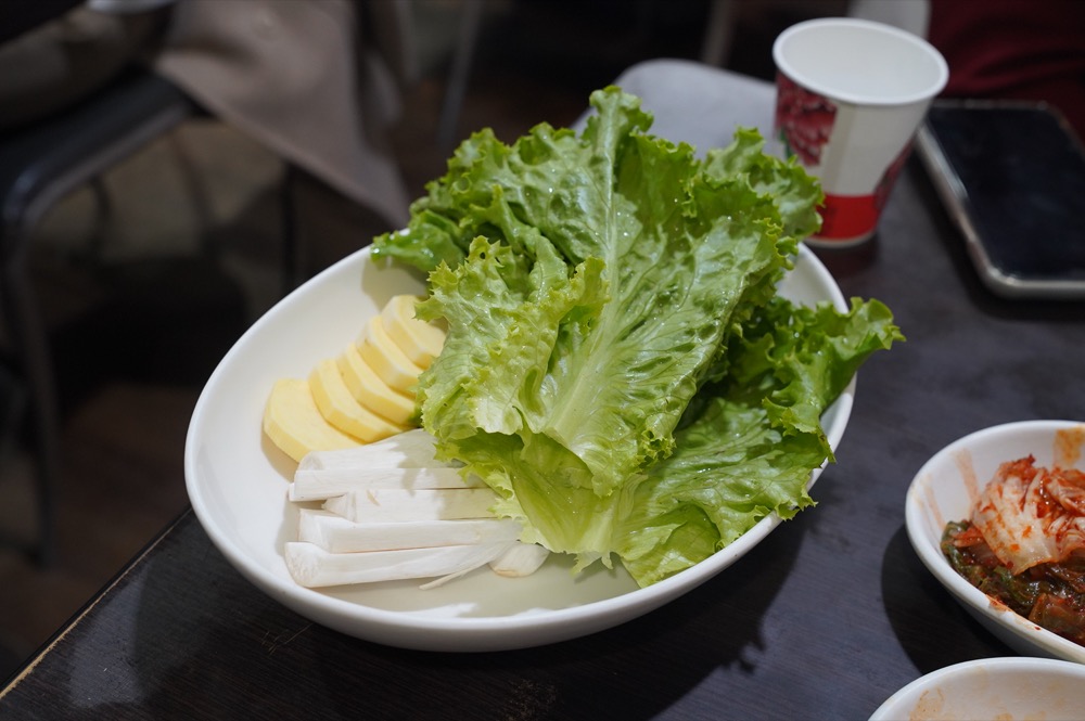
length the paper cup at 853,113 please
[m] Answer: 0.093
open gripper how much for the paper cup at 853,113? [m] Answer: 0.060
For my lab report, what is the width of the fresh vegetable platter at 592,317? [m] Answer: 0.210
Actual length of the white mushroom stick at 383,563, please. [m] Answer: 0.065
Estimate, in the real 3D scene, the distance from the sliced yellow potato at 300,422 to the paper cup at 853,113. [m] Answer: 0.250
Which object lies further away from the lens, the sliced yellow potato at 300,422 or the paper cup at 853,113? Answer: paper cup
